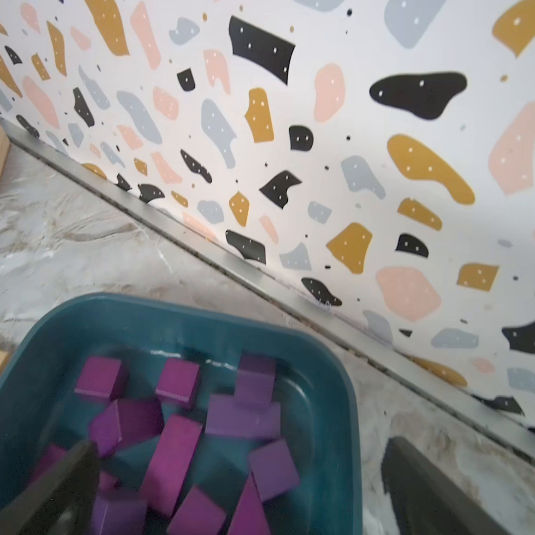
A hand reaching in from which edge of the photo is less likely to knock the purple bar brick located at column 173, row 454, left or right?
right

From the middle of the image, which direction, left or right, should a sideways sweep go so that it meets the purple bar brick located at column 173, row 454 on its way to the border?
left

